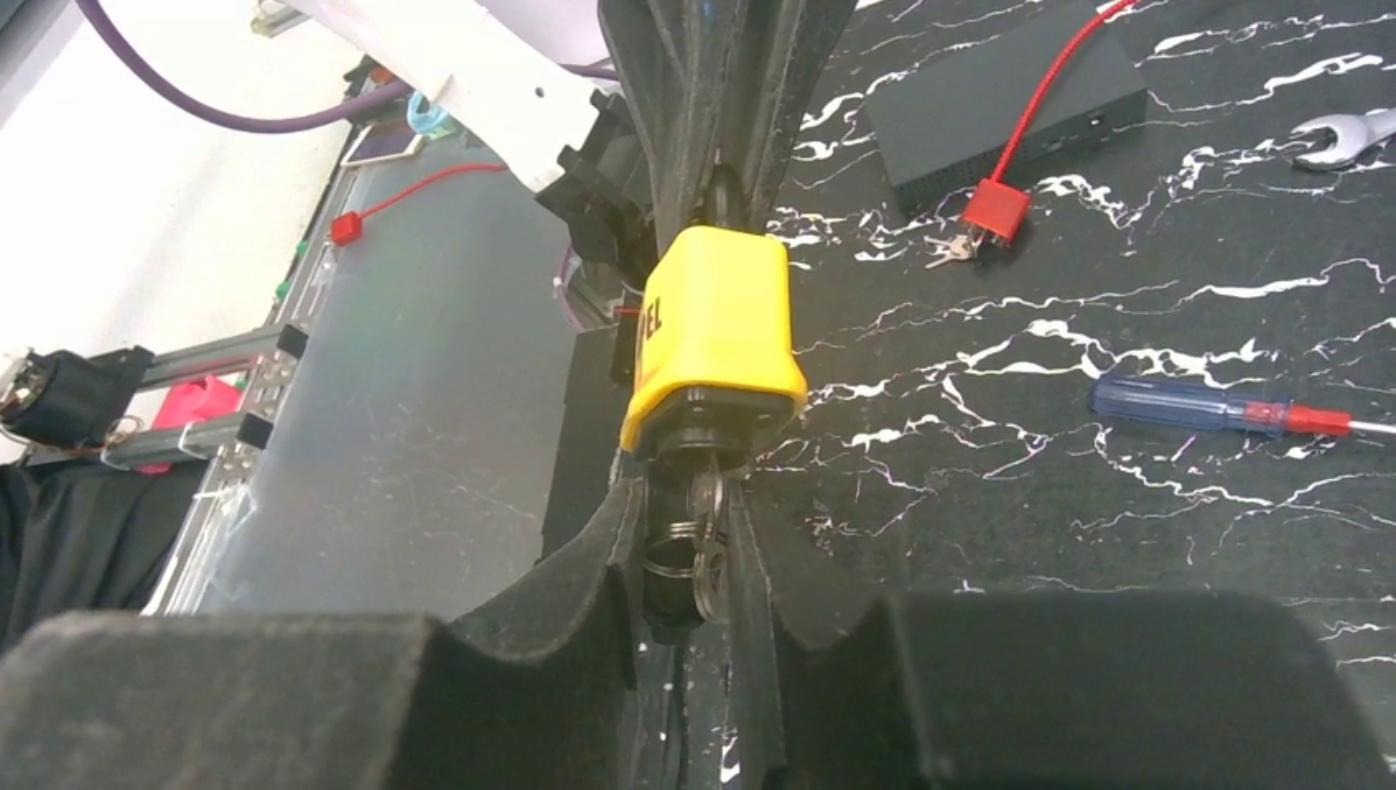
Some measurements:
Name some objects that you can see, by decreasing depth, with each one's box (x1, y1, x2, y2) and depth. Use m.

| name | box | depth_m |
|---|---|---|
| black box | [866, 2, 1147, 217] | 0.483 |
| metal wrench | [1291, 109, 1396, 171] | 0.379 |
| blue and red screwdriver | [1090, 375, 1396, 436] | 0.353 |

